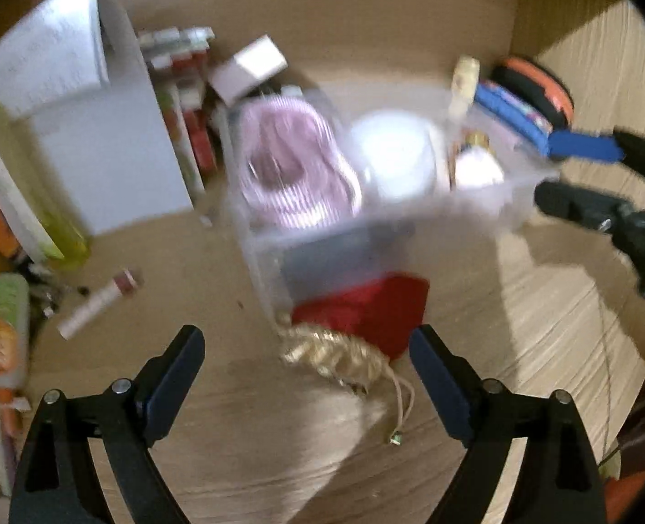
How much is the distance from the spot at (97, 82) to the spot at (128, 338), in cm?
They're about 16.6 cm apart.
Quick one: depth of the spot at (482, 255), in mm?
Close to 206 mm.
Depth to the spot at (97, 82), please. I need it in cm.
I'd say 8.8 cm.
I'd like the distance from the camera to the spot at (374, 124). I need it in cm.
Estimated at 16.1 cm.
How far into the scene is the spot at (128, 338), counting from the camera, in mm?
Maybe 157 mm.
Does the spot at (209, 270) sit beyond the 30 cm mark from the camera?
no
